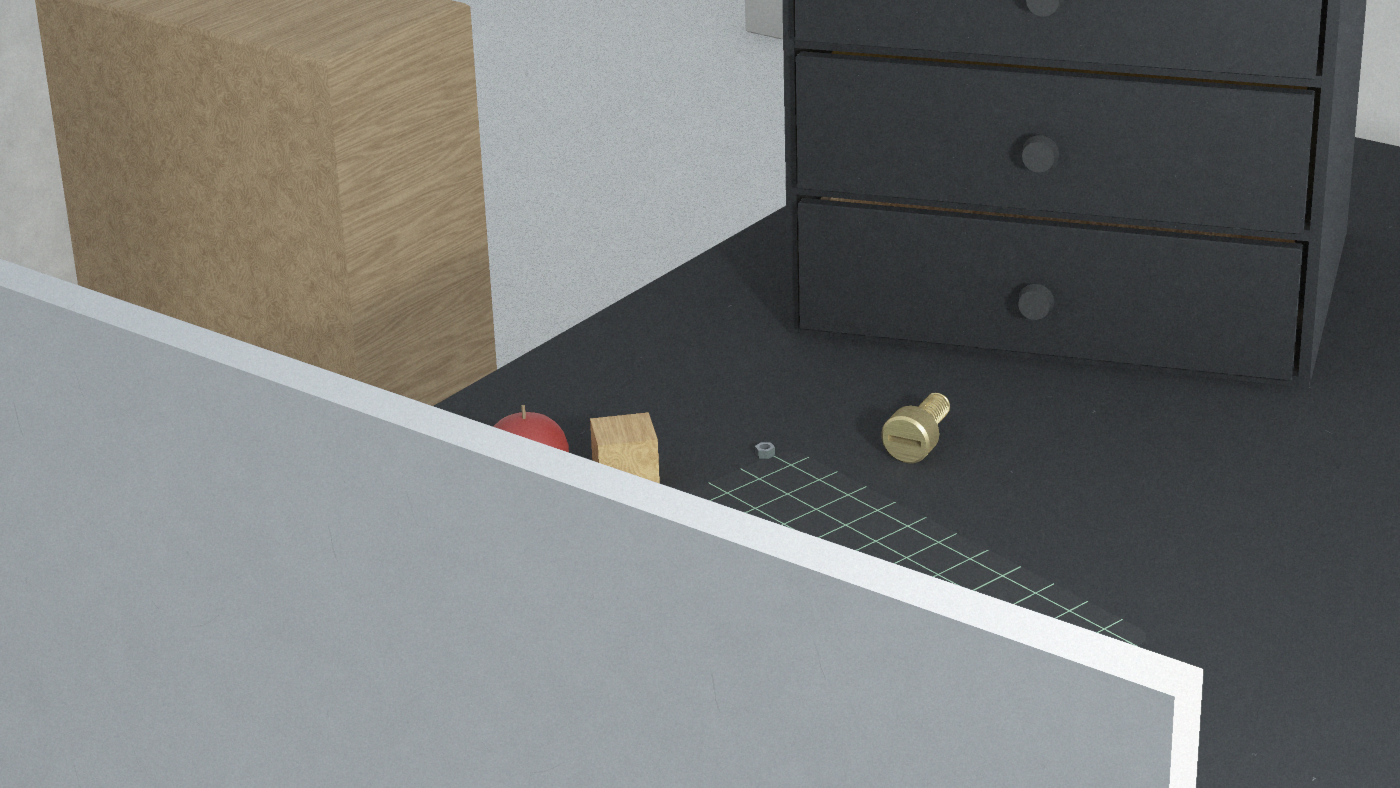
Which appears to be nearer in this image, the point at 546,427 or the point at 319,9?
the point at 546,427

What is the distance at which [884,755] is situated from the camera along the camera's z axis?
97.6 cm

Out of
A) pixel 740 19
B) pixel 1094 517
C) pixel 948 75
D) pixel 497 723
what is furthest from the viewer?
pixel 740 19

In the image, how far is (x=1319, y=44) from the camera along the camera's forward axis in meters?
1.939

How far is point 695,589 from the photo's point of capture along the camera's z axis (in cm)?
100.4

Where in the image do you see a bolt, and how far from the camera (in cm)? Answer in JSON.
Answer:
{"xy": [915, 429], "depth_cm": 191.7}

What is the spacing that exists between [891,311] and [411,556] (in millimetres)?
1030

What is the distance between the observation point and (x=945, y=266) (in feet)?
6.743

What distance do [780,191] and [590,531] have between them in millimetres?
3458

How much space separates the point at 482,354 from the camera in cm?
304.6

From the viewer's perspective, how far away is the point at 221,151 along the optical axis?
2.876 meters

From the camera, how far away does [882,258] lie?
6.786ft

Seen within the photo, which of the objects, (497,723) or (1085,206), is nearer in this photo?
(497,723)

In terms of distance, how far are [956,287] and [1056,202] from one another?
109 millimetres

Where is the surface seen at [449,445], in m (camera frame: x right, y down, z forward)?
(-0.100, 0.021, 1.059)

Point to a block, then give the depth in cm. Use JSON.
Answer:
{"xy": [626, 444], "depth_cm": 188.6}

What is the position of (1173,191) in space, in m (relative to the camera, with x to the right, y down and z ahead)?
(0.351, -0.150, 1.971)

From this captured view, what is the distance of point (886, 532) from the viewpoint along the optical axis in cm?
184.6

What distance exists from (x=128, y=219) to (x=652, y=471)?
130.6 centimetres
